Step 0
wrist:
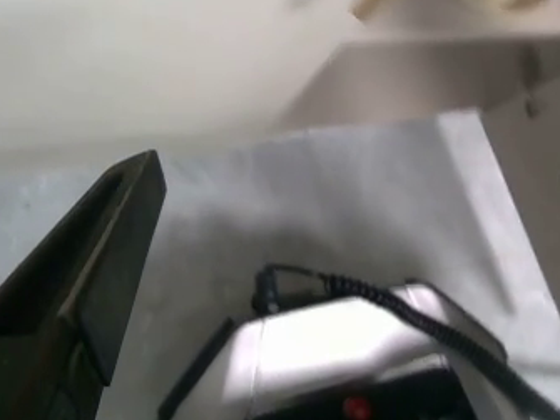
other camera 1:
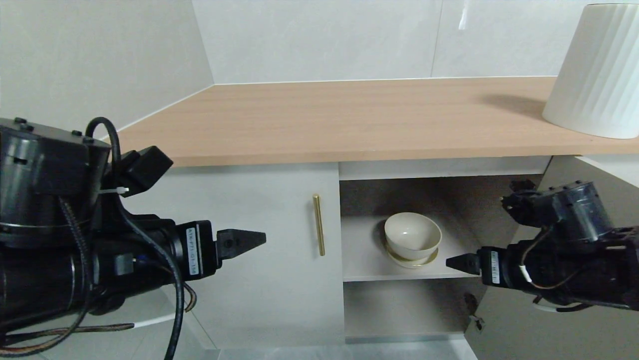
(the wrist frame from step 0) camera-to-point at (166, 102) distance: 46.0 cm.
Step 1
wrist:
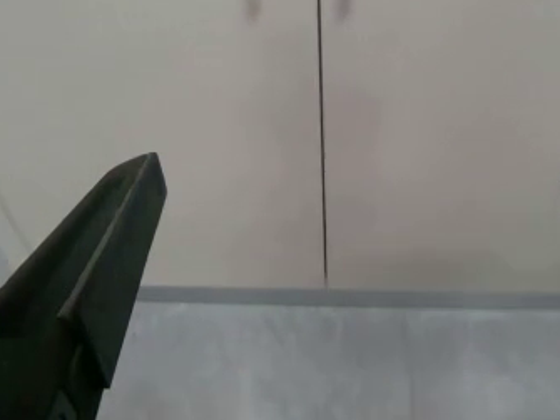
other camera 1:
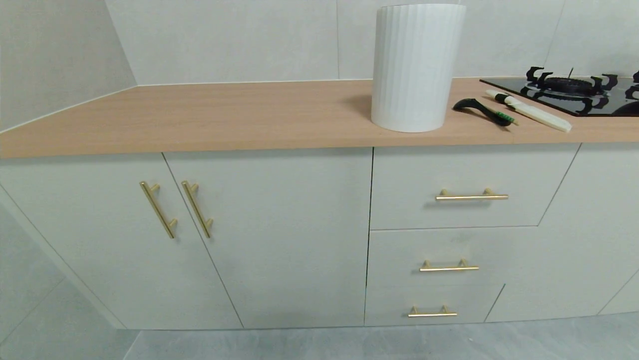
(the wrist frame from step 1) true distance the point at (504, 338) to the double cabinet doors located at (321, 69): 53.0 cm.
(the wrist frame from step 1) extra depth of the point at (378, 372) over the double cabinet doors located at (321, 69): 26.7 cm.
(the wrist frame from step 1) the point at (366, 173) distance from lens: 60.3 cm.
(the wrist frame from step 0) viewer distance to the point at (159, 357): 78.1 cm.
